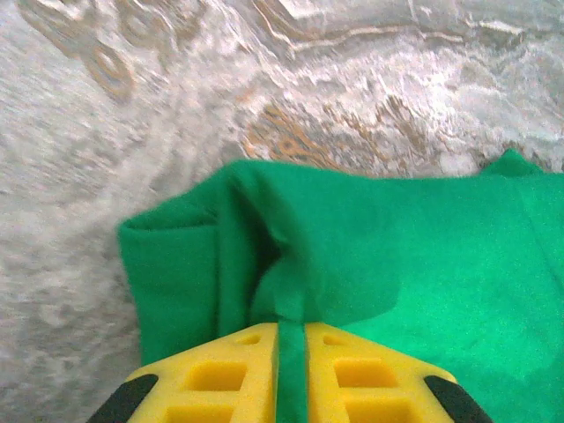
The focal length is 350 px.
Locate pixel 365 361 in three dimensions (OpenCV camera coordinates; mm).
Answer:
(16, 31, 70)

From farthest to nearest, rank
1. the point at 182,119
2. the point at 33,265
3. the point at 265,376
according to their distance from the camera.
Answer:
the point at 182,119 → the point at 33,265 → the point at 265,376

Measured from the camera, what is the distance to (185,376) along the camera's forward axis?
6.4 centimetres

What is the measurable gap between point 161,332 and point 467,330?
0.111m

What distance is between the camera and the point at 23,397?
0.275 ft

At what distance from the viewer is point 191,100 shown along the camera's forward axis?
0.378 feet

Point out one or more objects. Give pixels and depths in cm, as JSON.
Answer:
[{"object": "green cloth", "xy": [397, 256], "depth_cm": 11.5}]

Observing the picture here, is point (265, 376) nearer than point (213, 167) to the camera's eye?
Yes

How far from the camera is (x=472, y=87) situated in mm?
196

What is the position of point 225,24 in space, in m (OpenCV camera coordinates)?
(-0.022, -0.069, 0.125)

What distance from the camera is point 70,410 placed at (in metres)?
0.088

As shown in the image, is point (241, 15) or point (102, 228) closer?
point (102, 228)

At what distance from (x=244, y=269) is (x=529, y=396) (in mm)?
150

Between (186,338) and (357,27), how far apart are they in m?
0.148

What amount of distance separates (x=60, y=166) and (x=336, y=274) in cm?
8.3

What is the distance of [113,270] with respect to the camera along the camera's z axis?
97 millimetres

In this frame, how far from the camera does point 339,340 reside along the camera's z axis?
0.079m

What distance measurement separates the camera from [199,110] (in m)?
0.116
